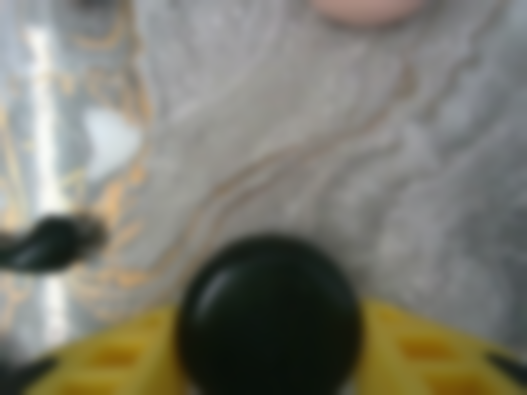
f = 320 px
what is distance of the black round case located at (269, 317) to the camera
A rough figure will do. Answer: 8 centimetres
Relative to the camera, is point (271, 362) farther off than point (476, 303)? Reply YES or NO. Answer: NO
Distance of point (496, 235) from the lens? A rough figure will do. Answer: 10 centimetres
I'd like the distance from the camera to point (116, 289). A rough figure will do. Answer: 10 centimetres
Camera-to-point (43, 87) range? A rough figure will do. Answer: 9 centimetres
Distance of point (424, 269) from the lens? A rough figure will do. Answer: 10 centimetres
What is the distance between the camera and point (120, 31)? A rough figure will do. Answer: 9 centimetres
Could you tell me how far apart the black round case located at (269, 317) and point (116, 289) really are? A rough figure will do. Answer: 5 centimetres
